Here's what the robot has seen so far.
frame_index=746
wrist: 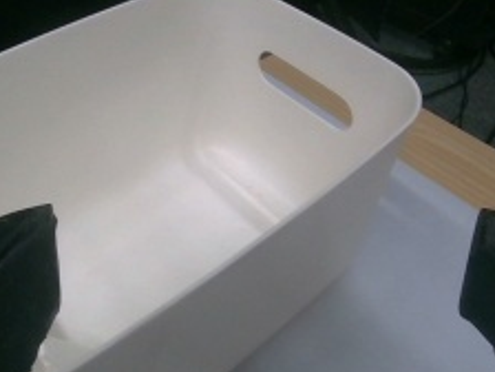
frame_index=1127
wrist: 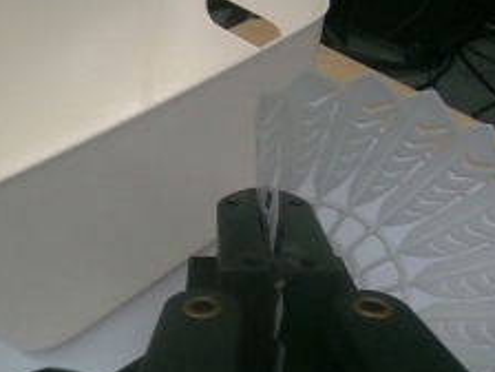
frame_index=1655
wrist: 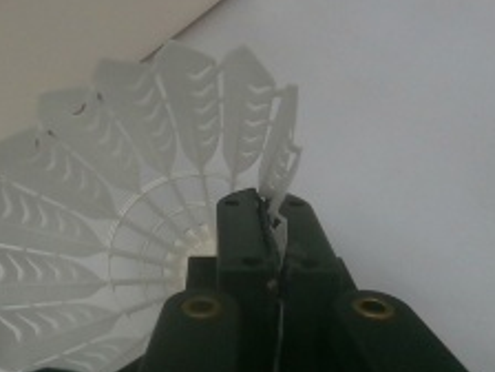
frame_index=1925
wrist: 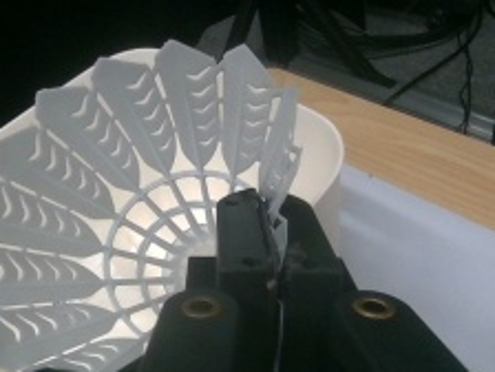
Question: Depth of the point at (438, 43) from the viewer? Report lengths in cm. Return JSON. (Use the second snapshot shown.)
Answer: {"estimate_cm": 160.0}

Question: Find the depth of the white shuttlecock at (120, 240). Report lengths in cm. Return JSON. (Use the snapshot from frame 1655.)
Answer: {"estimate_cm": 16.8}

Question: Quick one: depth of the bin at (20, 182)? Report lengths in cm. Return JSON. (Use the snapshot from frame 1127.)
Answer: {"estimate_cm": 18.3}

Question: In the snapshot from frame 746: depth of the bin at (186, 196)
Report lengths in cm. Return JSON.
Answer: {"estimate_cm": 38.4}

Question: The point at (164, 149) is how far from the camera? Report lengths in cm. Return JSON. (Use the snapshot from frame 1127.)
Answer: {"estimate_cm": 23.3}

